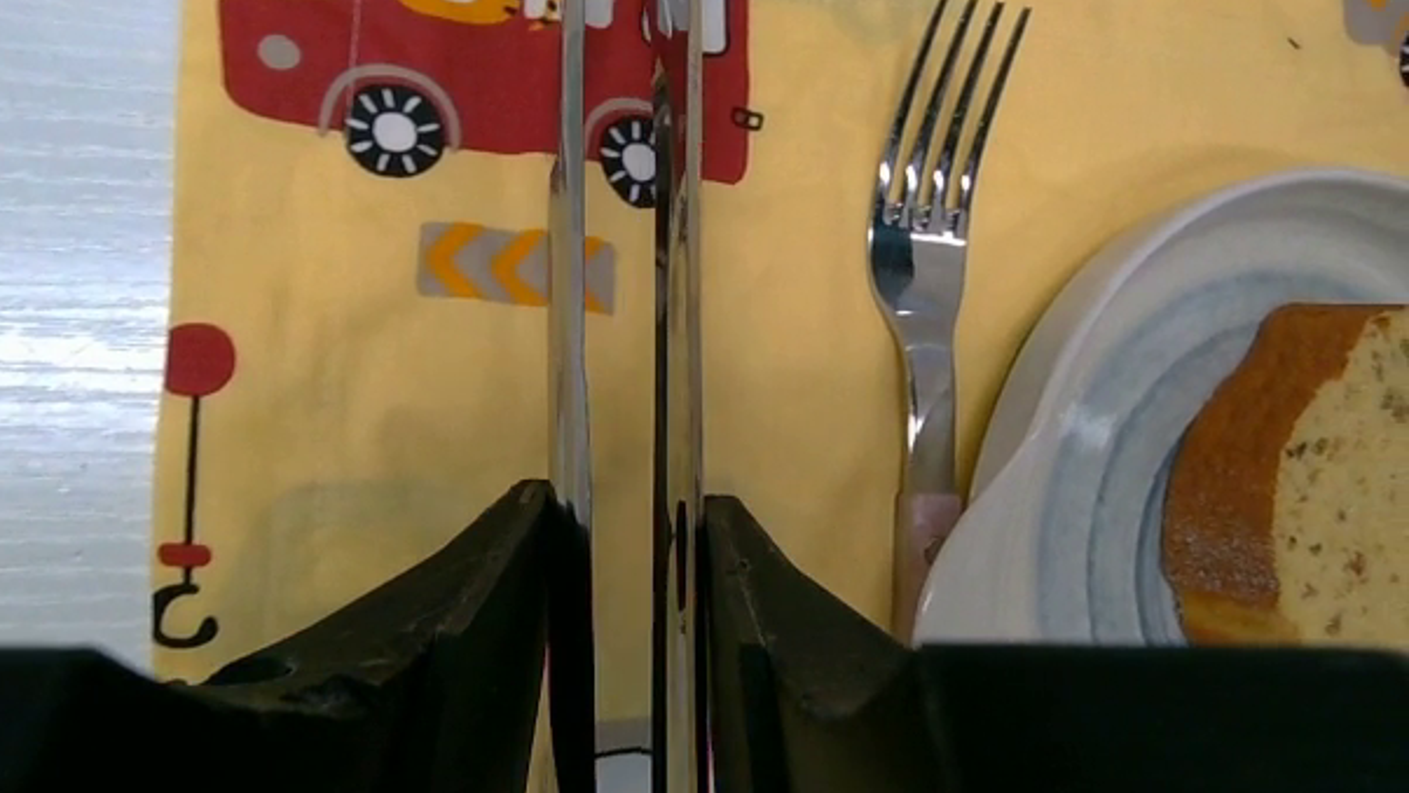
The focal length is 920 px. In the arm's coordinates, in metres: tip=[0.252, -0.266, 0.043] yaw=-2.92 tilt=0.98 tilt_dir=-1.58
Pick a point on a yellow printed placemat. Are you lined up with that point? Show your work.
Yellow printed placemat: at (356, 398)
Where the gripper would land if lowered vertically: (592, 509)
Gap right in the picture: about -0.041 m
Gap up in the picture: about 0.021 m
Picture right, in the arm's axes = (cos(yaw), sin(yaw)) = (cos(-2.92), sin(-2.92)) = (-0.976, -0.220)
Picture up, in the arm's axes = (-sin(yaw), cos(yaw)) = (0.220, -0.976)
Move = gap right * picture right + gap up * picture up = -0.041 * (-0.976, -0.220) + 0.021 * (0.220, -0.976) = (0.045, -0.011) m
Goal = tip + move = (0.252, -0.266) + (0.045, -0.011) = (0.297, -0.277) m
Length of the move = sqrt(0.045^2 + (-0.011)^2) = 0.046 m
Lined up (within 0.02 m)? 0.046 >= 0.02, so no
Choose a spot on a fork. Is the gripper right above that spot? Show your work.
Fork: at (923, 211)
Where the gripper would land if lowered vertically: (592, 509)
Gap right in the picture: about 0.075 m
Gap up in the picture: about 0.063 m
Picture right, in the arm's axes = (cos(yaw), sin(yaw)) = (cos(-2.92), sin(-2.92)) = (-0.976, -0.220)
Picture up, in the arm's axes = (-sin(yaw), cos(yaw)) = (0.220, -0.976)
Move = gap right * picture right + gap up * picture up = 0.075 * (-0.976, -0.220) + 0.063 * (0.220, -0.976) = (-0.059, -0.078) m
Goal = tip + move = (0.252, -0.266) + (-0.059, -0.078) = (0.193, -0.344) m
Length of the move = sqrt((-0.059)^2 + (-0.078)^2) = 0.098 m
Lined up (within 0.02 m)? 0.098 >= 0.02, so no
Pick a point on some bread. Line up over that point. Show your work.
Bread: at (1286, 499)
Where the gripper would land if lowered vertically: (592, 509)
Gap right in the picture: about 0.139 m
Gap up in the picture: about 0.002 m
Picture right, in the arm's axes = (cos(yaw), sin(yaw)) = (cos(-2.92), sin(-2.92)) = (-0.976, -0.220)
Picture up, in the arm's axes = (-sin(yaw), cos(yaw)) = (0.220, -0.976)
Move = gap right * picture right + gap up * picture up = 0.139 * (-0.976, -0.220) + 0.002 * (0.220, -0.976) = (-0.135, -0.033) m
Goal = tip + move = (0.252, -0.266) + (-0.135, -0.033) = (0.117, -0.299) m
Length of the move = sqrt((-0.135)^2 + (-0.033)^2) = 0.139 m
Lined up to begin with (within 0.02 m)? 0.139 >= 0.02, so no
